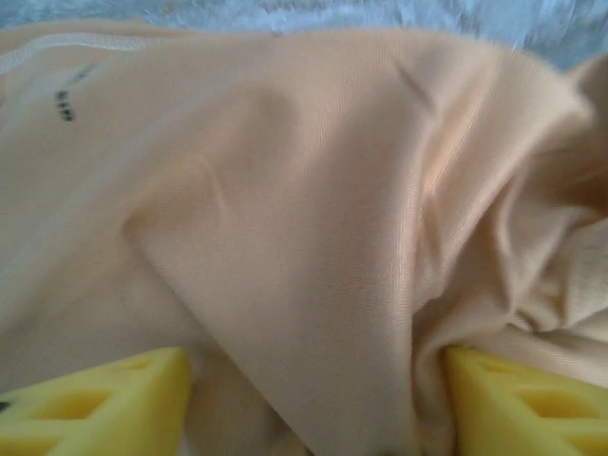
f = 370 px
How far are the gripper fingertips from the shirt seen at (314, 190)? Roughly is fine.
45 mm
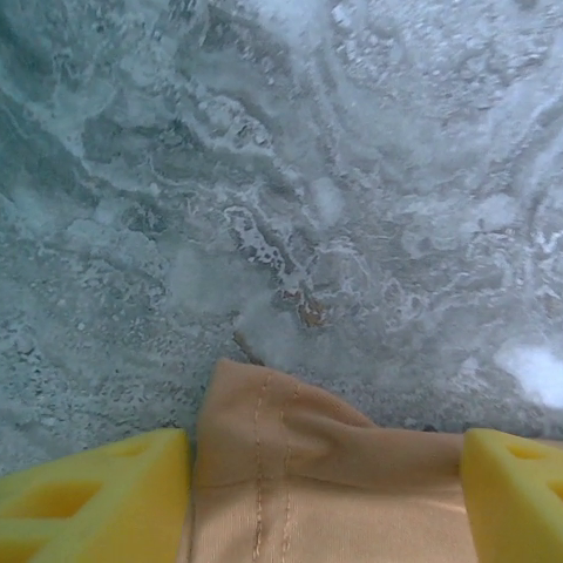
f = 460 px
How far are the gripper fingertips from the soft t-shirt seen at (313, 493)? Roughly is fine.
11 mm
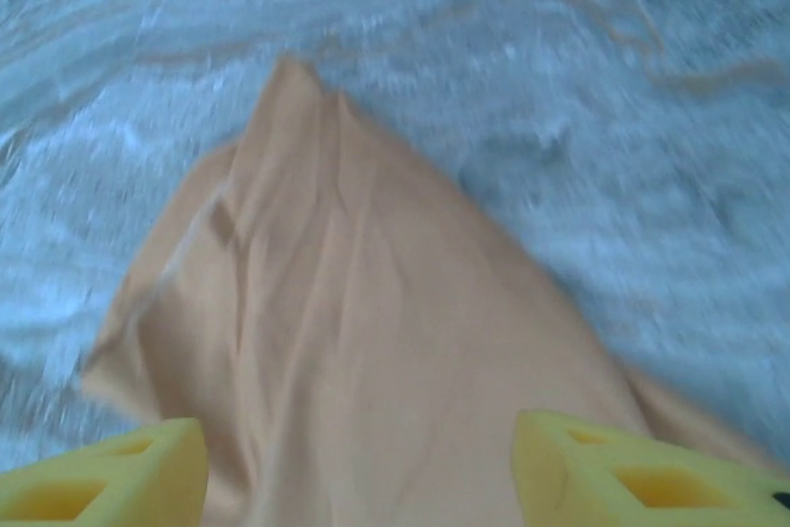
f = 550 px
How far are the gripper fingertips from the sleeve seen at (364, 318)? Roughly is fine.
73 mm
